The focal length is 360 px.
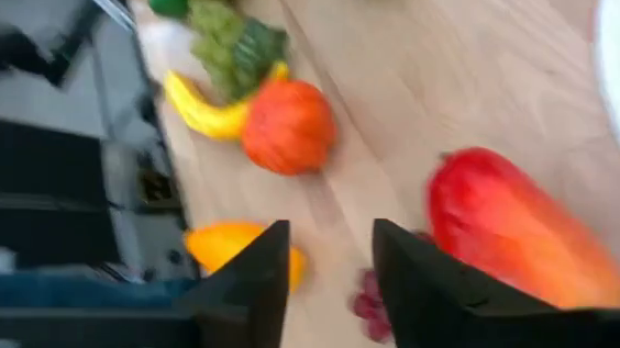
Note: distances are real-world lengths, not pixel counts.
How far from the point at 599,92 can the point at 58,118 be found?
11.303ft

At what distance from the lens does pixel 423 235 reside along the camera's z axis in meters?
0.240

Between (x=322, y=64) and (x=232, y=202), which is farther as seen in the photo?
(x=232, y=202)

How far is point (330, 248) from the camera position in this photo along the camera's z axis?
0.945 feet

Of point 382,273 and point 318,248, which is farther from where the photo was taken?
point 318,248

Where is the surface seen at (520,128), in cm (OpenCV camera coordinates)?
(12.6, -2.7, 21.7)

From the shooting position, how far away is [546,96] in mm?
211

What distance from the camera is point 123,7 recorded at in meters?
0.555

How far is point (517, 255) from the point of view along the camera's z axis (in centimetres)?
16.4

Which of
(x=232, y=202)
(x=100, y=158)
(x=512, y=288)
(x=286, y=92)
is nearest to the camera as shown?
(x=512, y=288)

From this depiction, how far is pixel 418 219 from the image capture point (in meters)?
0.249

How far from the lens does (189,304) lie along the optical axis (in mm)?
58

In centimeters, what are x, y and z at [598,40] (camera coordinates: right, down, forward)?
(15.7, -7.3, 19.9)

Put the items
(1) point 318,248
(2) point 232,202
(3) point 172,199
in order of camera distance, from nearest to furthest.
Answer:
(1) point 318,248 < (2) point 232,202 < (3) point 172,199

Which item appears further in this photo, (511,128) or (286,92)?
(286,92)

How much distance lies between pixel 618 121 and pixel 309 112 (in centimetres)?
17.4

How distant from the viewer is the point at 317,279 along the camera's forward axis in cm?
29.3

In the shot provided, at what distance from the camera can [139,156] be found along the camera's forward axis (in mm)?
429

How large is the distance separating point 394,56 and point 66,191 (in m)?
2.292

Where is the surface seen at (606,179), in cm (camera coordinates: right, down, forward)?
(15.5, 0.3, 19.1)

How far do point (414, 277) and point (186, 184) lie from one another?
38.2 cm

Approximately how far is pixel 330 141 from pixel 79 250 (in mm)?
2122

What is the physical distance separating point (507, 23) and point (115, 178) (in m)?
2.504
